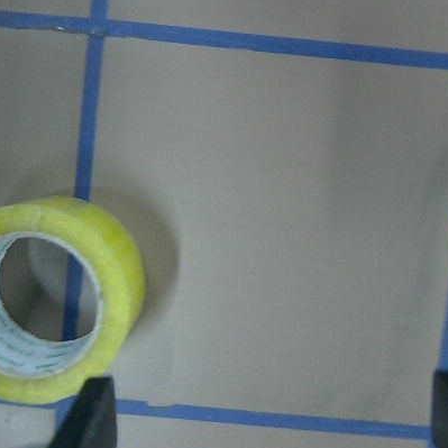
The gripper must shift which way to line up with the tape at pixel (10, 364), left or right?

Left.

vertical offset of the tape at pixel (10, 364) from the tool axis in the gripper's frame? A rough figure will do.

5 cm down.

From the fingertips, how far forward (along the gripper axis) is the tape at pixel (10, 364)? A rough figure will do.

13 cm.

